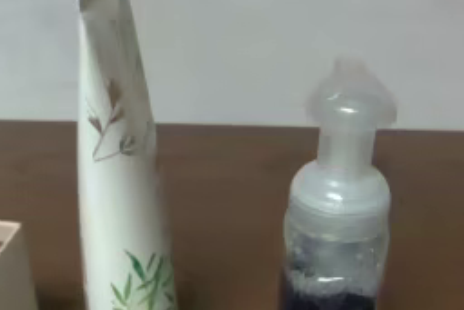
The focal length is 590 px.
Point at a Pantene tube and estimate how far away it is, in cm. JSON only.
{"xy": [131, 303], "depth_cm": 28.3}
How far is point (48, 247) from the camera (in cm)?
43.5
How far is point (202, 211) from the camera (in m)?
0.473
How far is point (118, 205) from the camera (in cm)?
25.4
